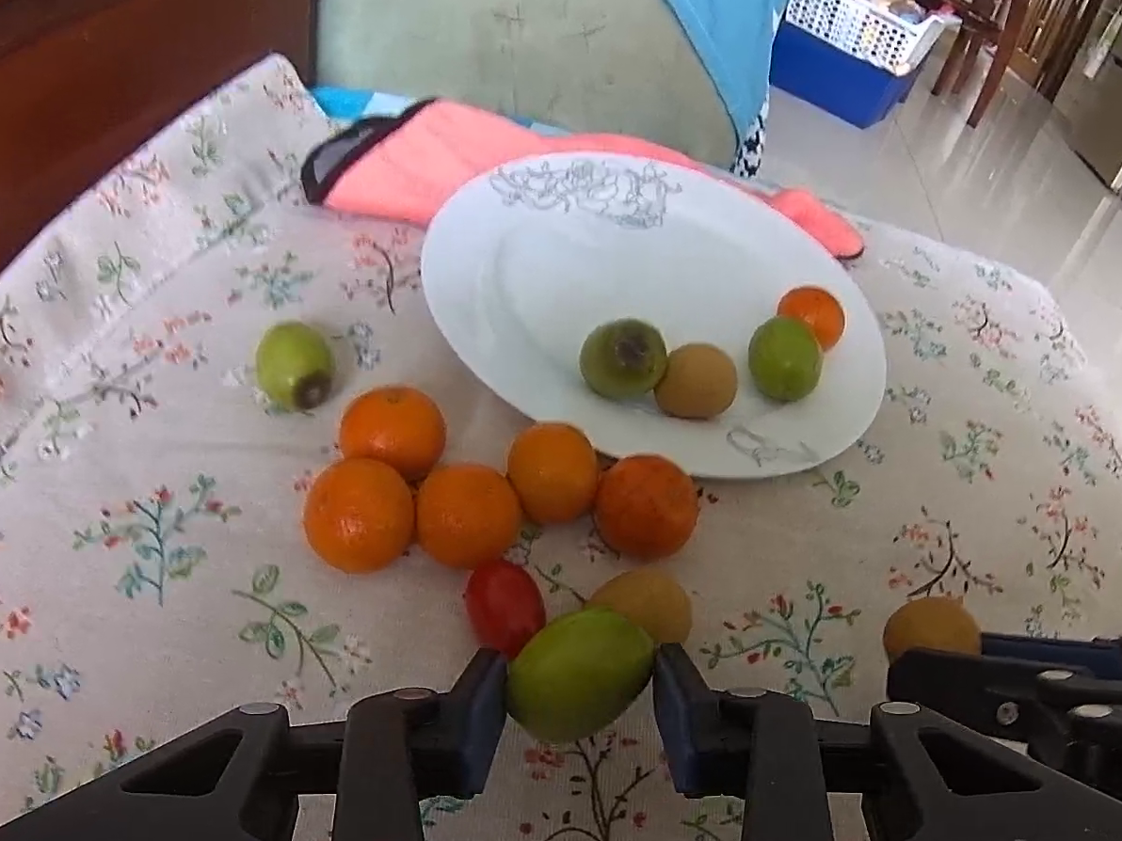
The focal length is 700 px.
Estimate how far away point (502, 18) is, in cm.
38.9
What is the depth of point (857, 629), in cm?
21.9
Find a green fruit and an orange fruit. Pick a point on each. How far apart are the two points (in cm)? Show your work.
Green fruit: pixel (586, 665), depth: about 13.9 cm
Orange fruit: pixel (357, 512), depth: about 18.6 cm
Offset across the image: about 6.9 cm
Depth offset = 18.6 - 13.9 = 4.7 cm
Total distance = sqrt(offset across the image^2 + depth offset^2) = sqrt(6.9^2 + 4.7^2) = 8.3 cm
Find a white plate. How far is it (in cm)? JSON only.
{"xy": [545, 249], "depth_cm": 29.9}
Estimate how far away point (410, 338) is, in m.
0.264
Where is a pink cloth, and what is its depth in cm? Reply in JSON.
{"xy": [435, 151], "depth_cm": 30.7}
